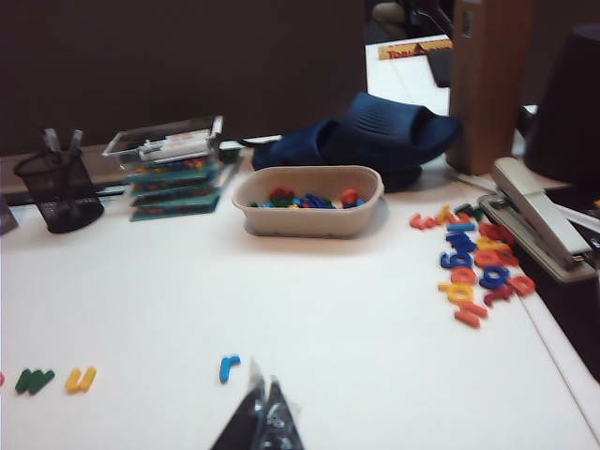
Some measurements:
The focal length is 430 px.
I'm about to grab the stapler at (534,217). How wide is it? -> approximately 5.1 cm
